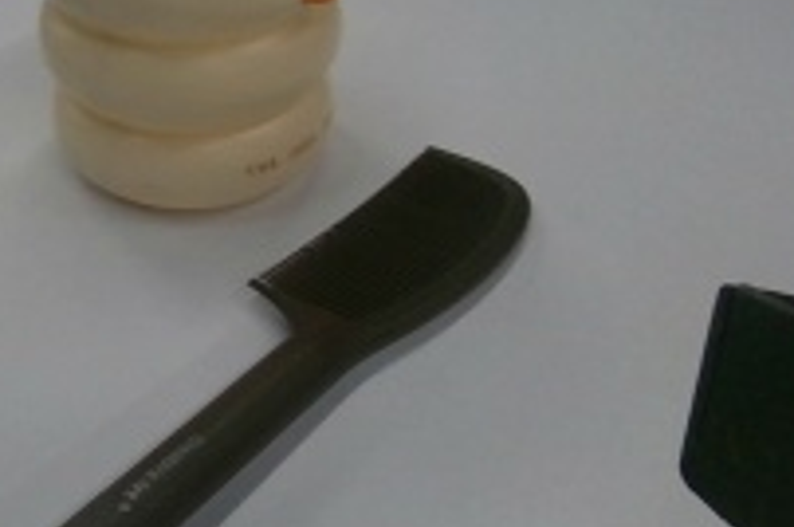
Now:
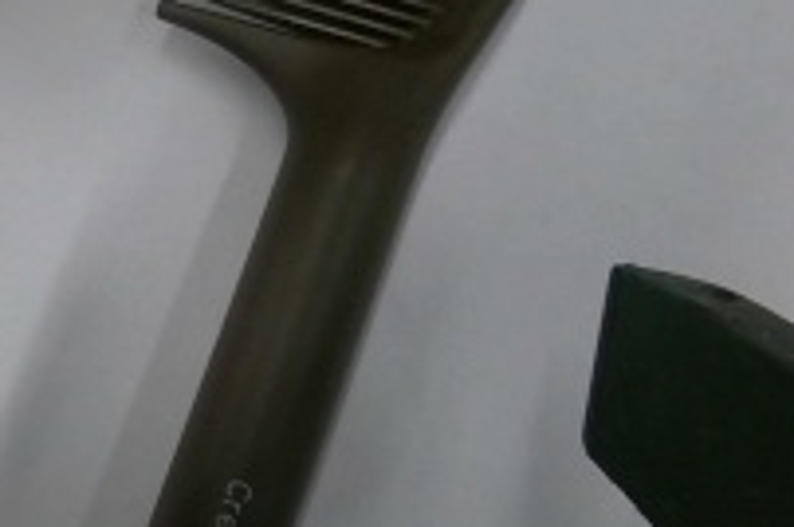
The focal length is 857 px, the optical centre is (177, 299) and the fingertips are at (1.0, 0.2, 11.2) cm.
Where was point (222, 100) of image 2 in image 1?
[263, 328]
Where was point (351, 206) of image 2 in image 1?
[294, 374]
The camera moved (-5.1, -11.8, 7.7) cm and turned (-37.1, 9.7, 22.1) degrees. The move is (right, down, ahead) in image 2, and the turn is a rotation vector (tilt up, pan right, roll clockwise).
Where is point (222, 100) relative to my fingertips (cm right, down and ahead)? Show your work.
Match in image 1: (263, 328)
Lens distortion: small
Corrected for the turn = (263, 328) rotated by (37.1, -9.7, -22.1) degrees = (-2, -303)
Shift in y = -303 - 100 = -403 px
Pixels from centre = -303 - 299 = -602 px
Depth = (focal length * move down - pixels from centre * move ahead) / shift = (857 * (-11.8) - (-602) * 7.7) / (-403) = (-10112.6 - (-4635.4)) / (-403) = -5477.2 / (-403) = 13.6 cm
Right of the camera = (x - centre x) * depth / focal length = (222 - 177) * 13.6 / 857 = 0.7 cm
Down from the camera = (y - centre y) * depth / focal length = (100 - 299) * 13.6 / 857 = -3.2 cm
Offset = (right, down, depth) - fingertips = (0.7, -3.2, 13.6) - (1.0, 0.2, 11.2) = (-0.3, -3.4, 2.4) cm
Between the fingers? no
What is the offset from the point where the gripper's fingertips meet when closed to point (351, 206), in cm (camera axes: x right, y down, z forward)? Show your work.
Match in image 1: (294, 374)
Lens distortion: small
Corrected for the turn = (294, 374) rotated by (37.1, -9.7, -22.1) degrees = (55, -253)
Shift in y = -253 - 206 = -459 px
Pixels from centre = -253 - 299 = -552 px
Depth = (focal length * move down - pixels from centre * move ahead) / shift = (857 * (-11.8) - (-552) * 7.7) / (-459) = (-10112.6 - (-4250.4)) / (-459) = -5862.2 / (-459) = 12.8 cm
Right of the camera = (x - centre x) * depth / focal length = (351 - 177) * 12.8 / 857 = 2.6 cm
Down from the camera = (y - centre y) * depth / focal length = (206 - 299) * 12.8 / 857 = -1.4 cm
Offset = (right, down, depth) - fingertips = (2.6, -1.4, 12.8) - (1.0, 0.2, 11.2) = (1.6, -1.6, 1.6) cm
Between the fingers? no
